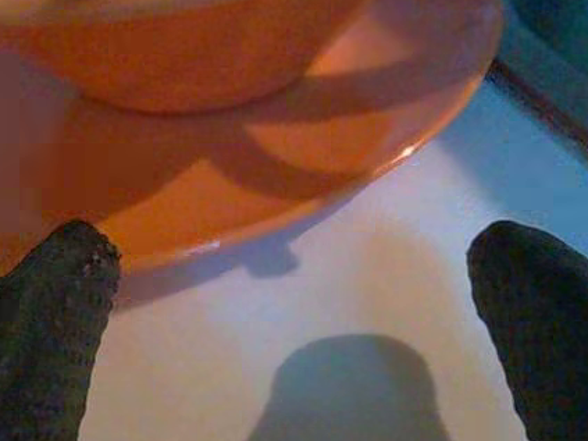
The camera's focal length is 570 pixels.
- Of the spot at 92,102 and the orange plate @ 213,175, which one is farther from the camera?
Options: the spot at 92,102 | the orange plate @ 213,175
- the spot at 92,102
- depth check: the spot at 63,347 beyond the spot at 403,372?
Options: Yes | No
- No
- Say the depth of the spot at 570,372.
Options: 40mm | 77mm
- 77mm
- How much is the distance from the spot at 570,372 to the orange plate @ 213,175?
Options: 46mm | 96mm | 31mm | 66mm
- 96mm
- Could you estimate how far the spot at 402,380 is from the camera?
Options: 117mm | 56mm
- 117mm
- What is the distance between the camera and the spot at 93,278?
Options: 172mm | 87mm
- 87mm
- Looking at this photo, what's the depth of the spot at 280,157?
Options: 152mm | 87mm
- 152mm
